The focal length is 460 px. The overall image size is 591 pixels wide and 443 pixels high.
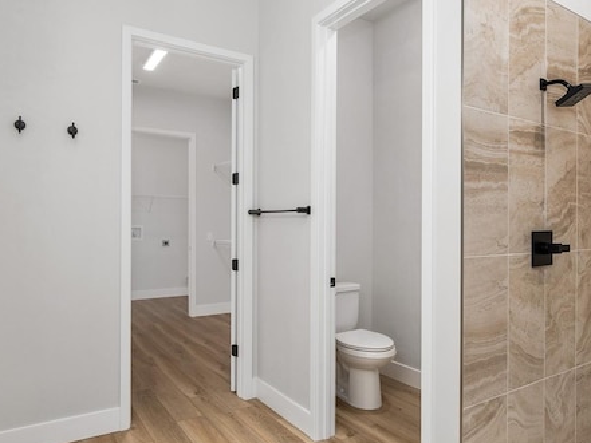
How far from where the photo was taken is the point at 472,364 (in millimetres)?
1590

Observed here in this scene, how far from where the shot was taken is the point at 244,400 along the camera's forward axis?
2923 millimetres

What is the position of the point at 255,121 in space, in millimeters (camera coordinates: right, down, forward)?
(-253, -647, 2967)

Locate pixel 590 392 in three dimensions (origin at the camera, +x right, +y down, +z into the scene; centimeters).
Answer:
(134, 78, 200)

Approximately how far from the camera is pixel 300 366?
2.53 meters

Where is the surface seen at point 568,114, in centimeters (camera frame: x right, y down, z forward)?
(118, -46, 190)

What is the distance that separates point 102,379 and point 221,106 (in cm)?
405

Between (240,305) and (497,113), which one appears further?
(240,305)

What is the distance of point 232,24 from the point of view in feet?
9.61

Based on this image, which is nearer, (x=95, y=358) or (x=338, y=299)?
(x=95, y=358)

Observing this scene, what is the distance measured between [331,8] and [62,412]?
2.46 metres

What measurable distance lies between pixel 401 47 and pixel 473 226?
81.9 inches

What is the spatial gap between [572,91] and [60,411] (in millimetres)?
2806

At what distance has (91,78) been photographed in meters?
2.50

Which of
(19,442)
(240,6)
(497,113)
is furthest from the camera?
(240,6)

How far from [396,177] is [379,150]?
28 centimetres

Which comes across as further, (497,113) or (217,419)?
(217,419)

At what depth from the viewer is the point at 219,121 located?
5.85m

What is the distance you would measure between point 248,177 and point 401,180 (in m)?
1.08

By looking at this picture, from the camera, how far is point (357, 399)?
2757 mm

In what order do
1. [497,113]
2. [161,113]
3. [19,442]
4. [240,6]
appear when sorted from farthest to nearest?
1. [161,113]
2. [240,6]
3. [19,442]
4. [497,113]

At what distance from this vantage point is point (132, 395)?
3.04 meters

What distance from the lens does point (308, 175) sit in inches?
97.5
